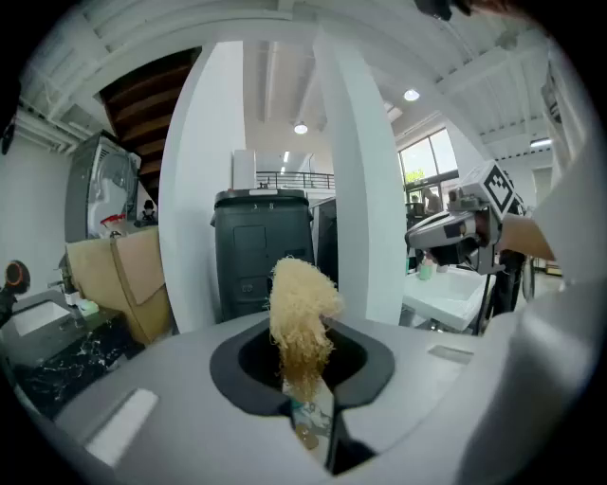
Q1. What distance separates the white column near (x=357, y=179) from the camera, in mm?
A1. Around 506 mm

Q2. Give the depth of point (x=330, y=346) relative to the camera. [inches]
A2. Around 3.1 in

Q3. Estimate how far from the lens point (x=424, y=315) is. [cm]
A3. Around 45.0 cm

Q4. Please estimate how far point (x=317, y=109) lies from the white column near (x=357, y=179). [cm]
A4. Around 523.1 cm

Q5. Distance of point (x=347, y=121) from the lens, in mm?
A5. Around 493 mm

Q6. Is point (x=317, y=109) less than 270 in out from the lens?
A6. Yep

